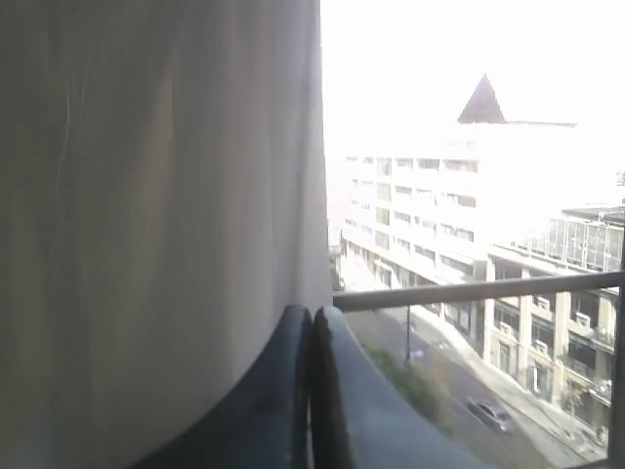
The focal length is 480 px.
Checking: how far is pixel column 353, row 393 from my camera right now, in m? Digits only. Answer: 0.08
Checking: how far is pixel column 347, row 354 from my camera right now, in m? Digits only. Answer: 0.09
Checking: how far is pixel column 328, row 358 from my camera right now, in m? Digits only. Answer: 0.09
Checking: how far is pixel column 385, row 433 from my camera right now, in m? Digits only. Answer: 0.07
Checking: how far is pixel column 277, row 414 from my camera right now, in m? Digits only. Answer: 0.07
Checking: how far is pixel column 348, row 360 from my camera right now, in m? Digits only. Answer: 0.09
